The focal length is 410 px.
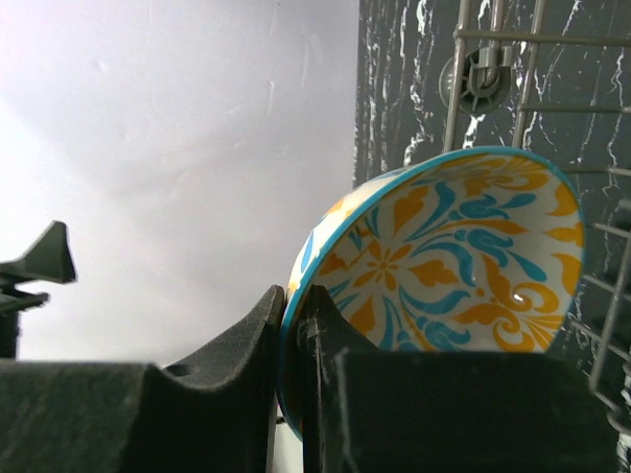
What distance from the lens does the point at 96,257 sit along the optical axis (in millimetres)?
783

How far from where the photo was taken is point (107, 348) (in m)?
0.865

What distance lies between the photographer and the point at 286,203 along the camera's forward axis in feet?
2.612

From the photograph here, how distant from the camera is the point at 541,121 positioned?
26.0 centimetres

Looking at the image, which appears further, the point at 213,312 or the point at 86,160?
the point at 213,312

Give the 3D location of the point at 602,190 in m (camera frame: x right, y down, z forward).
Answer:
(0.153, -0.025, 0.217)

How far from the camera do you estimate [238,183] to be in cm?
76.7

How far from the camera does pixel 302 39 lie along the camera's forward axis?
689mm

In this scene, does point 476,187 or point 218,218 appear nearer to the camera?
point 476,187

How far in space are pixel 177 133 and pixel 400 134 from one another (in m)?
0.411

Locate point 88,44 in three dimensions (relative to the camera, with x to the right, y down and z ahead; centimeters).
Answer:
(-35.8, -30.3, 64.9)

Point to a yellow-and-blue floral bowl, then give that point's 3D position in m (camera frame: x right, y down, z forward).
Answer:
[452,262], at (0.059, 0.011, 0.175)

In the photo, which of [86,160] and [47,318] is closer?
[86,160]

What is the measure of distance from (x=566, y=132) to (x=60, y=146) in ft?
2.452

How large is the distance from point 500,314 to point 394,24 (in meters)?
0.444

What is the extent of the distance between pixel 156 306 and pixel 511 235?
31.64 inches

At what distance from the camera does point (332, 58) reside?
707 mm

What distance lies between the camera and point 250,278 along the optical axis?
2.783ft
